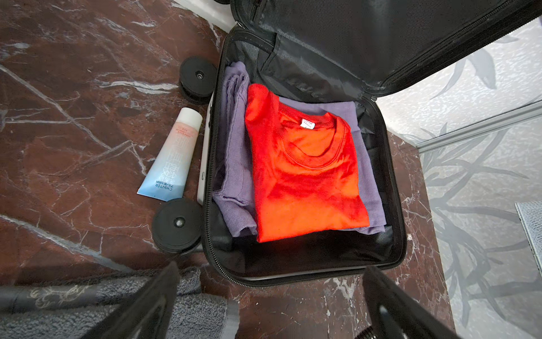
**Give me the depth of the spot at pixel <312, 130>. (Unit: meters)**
0.340

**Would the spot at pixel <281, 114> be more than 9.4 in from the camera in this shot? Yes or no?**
yes

